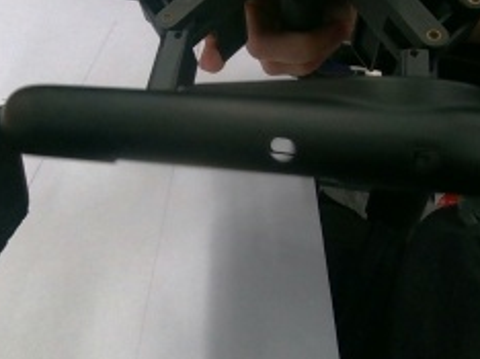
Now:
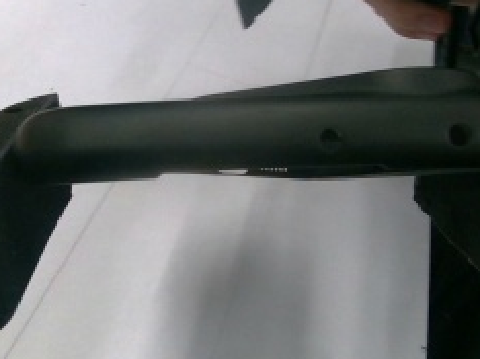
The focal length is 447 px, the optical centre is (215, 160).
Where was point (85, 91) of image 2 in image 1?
out of view
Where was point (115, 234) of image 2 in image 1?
out of view
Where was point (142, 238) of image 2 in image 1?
[25, 328]
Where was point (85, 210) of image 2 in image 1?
out of view
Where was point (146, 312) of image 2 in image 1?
out of view
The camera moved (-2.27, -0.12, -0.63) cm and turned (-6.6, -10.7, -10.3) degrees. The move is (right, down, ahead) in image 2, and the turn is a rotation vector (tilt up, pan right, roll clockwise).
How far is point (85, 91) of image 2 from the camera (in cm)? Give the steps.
Same point in image 1: out of view, so can't triangulate
Depth: about 32.2 cm
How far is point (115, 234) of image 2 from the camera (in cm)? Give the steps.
Same point in image 1: out of view, so can't triangulate
Depth: about 25.7 cm
